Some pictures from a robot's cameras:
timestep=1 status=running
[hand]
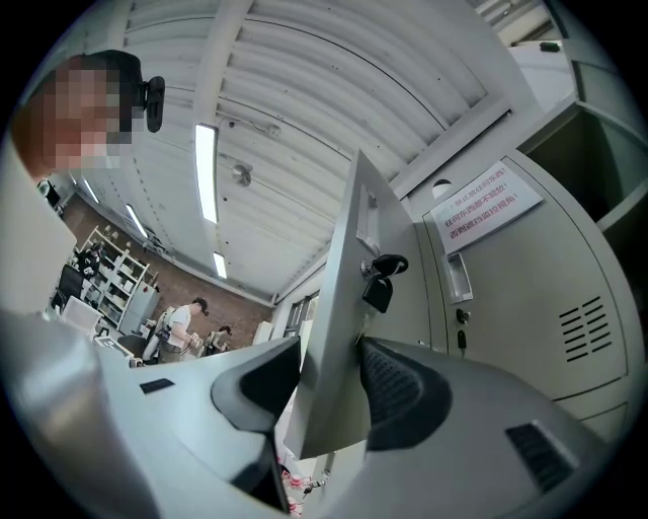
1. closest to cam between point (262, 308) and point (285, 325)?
point (285, 325)
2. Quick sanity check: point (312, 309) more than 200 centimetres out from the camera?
yes
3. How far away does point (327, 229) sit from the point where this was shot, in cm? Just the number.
201
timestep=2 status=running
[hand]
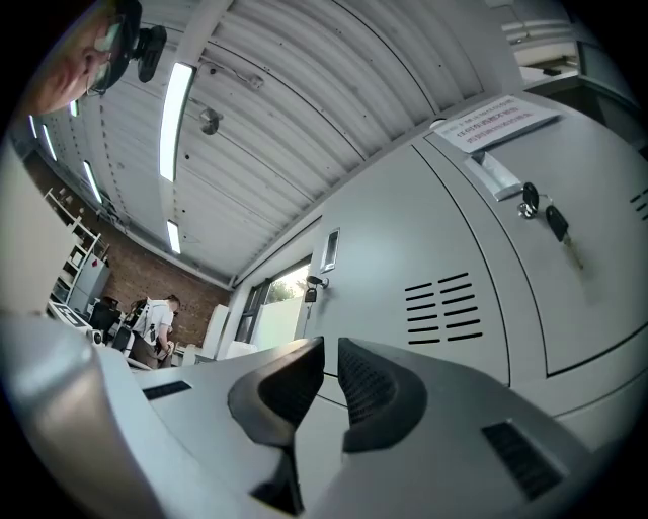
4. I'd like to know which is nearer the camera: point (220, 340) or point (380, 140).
point (380, 140)
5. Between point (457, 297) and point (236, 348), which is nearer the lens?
point (457, 297)
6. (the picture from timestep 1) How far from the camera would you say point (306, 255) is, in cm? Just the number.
261
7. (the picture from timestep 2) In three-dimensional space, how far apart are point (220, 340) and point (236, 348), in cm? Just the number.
249
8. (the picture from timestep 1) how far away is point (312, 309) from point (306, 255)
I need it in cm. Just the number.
116
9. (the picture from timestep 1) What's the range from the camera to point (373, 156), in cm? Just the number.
115
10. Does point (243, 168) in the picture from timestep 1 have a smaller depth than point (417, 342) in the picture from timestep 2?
no
